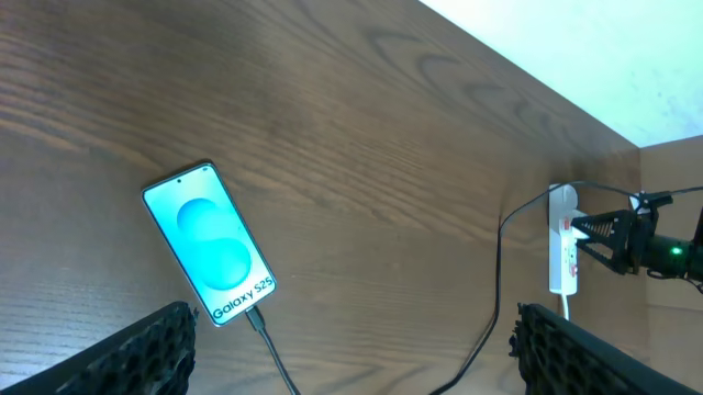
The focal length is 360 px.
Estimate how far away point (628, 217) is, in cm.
54.6
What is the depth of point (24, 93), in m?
0.28
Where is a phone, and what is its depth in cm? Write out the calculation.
Pixel: (189, 203)
Edges: (175, 176), (247, 309)
Apparent span = sqrt((247 - 175)**2 + (309 - 176)**2) = 151 px
True span ~ 14.5 cm
Depth = focal length * true span / apparent span = 360 * 14.5 / 151 = 34.6 cm
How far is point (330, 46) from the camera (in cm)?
44.9
